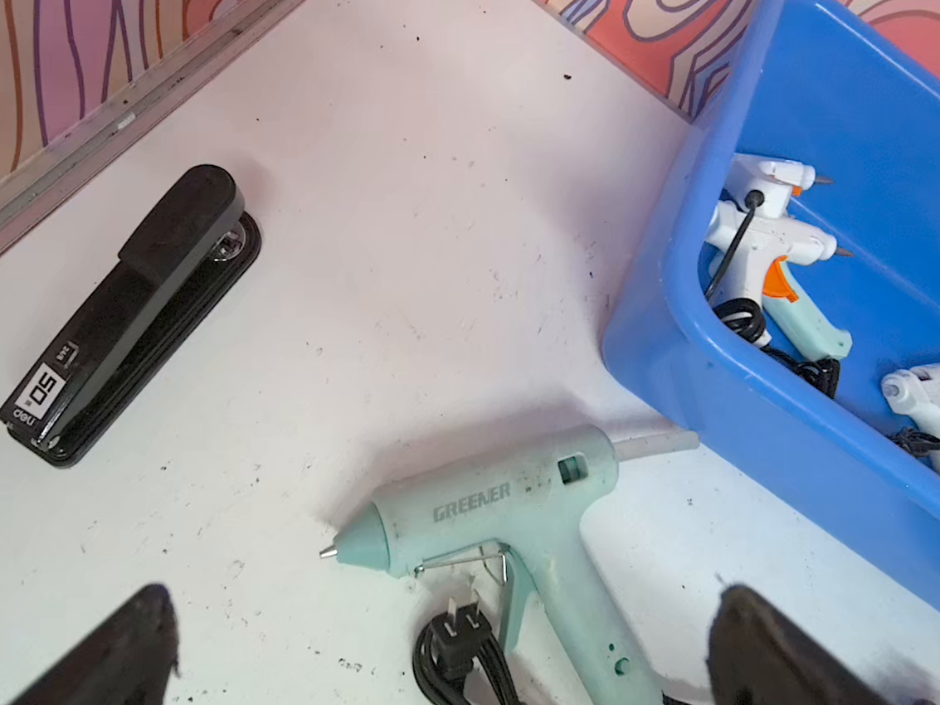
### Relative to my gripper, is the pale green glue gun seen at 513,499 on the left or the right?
For the pale green glue gun seen at 513,499, it's right.

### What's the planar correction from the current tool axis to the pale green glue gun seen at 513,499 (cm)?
In the gripper's own frame, pointing the fingers straight at the pale green glue gun seen at 513,499 calls for a shift of 3.8 centimeters to the right and 13.1 centimeters down.

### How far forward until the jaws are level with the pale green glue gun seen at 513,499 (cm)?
The pale green glue gun seen at 513,499: 15.6 centimeters.

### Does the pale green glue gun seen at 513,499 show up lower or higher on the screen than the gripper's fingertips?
The pale green glue gun seen at 513,499 is higher in the 2D image.

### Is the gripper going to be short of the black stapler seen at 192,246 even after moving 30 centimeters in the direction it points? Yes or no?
No

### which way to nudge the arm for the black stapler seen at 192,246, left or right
Left, I think.

